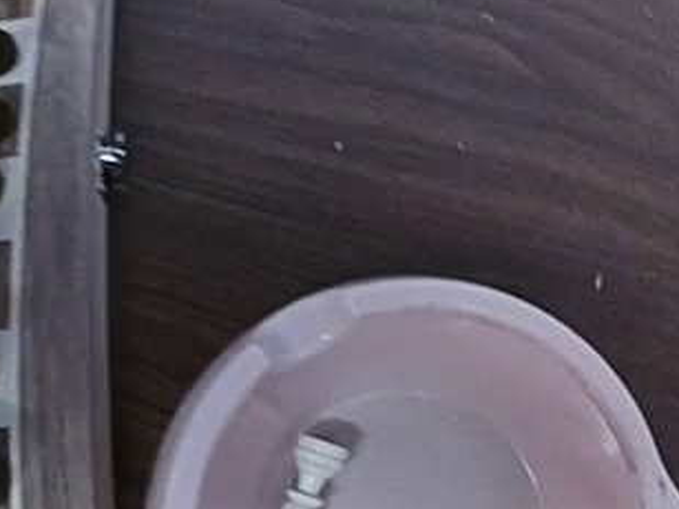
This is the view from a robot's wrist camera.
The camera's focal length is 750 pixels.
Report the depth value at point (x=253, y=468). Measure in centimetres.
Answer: Looks like 21.0 cm.
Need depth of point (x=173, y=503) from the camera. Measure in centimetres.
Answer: Point (x=173, y=503) sits about 17.8 cm away.
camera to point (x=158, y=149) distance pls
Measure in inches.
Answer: Close to 10.6 in.
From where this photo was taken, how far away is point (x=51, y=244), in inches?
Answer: Looks like 9.0 in.
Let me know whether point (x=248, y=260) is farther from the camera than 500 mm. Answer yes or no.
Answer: No
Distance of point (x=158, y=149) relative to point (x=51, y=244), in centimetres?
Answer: My estimate is 6.0 cm.
